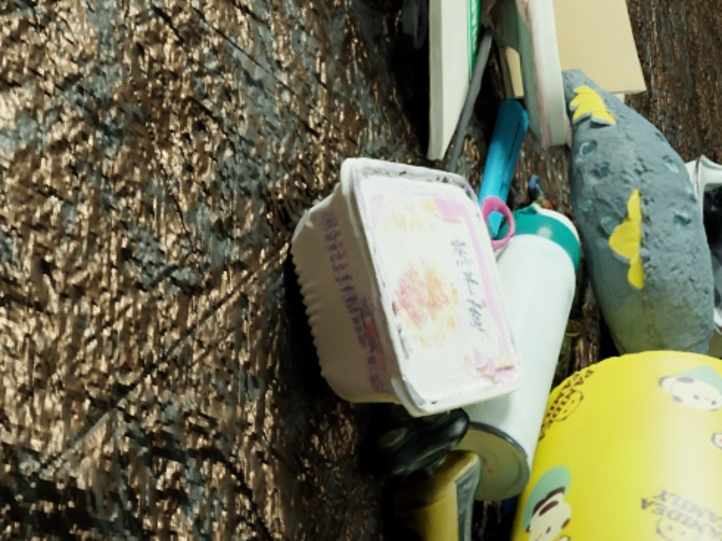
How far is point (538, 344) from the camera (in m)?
0.862
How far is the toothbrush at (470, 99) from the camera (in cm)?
94.9
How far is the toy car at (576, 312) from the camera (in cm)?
104.3
